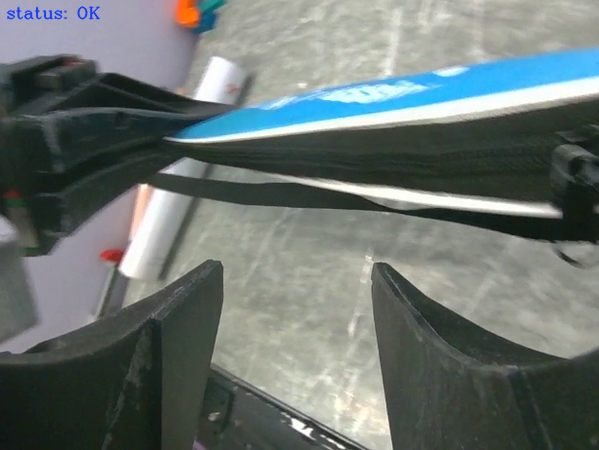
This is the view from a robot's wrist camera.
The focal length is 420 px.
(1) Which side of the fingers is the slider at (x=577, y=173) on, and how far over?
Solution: Right by 6.2 centimetres
